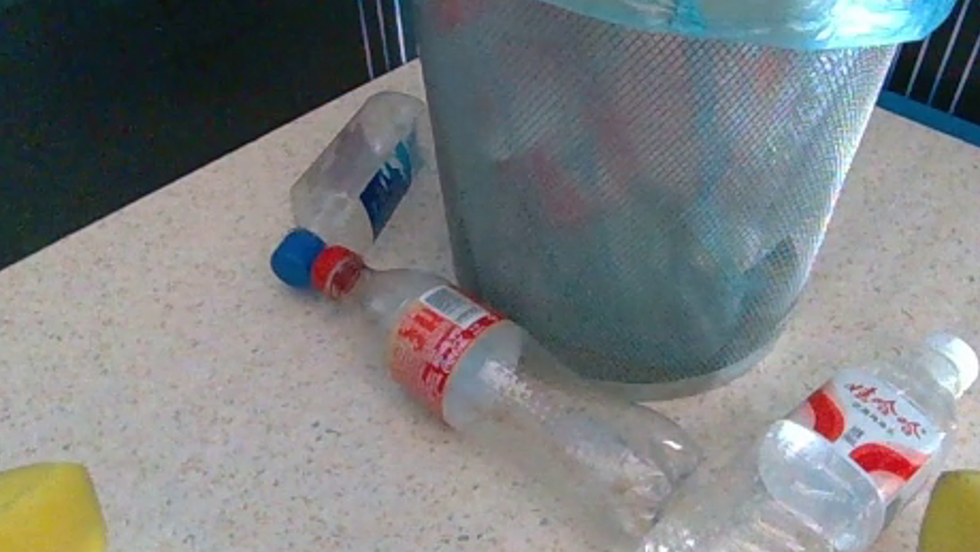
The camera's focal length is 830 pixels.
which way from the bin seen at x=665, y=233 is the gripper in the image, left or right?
left

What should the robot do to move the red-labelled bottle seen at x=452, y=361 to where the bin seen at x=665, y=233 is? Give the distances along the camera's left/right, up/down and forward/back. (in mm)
right by 97 mm, then up by 65 mm, then back by 46 mm

